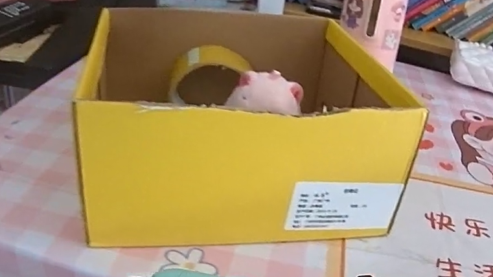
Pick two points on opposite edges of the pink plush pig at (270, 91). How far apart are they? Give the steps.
Actual size ≈ 5.6 cm
Edge pixels: (233, 88), (302, 95)
Size in pixels = √((302 - 233)² + (95 - 88)²) = 69 px
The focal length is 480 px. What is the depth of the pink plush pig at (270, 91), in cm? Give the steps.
Depth = focal length × actual size / size in pixels = 480 × 5.6 / 69 = 39.0 cm
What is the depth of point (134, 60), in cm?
47.0
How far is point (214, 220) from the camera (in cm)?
33.6
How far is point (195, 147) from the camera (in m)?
0.300
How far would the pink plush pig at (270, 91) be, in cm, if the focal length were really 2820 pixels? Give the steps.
Depth = focal length × actual size / size in pixels = 2820 × 5.6 / 69 = 228.9 cm
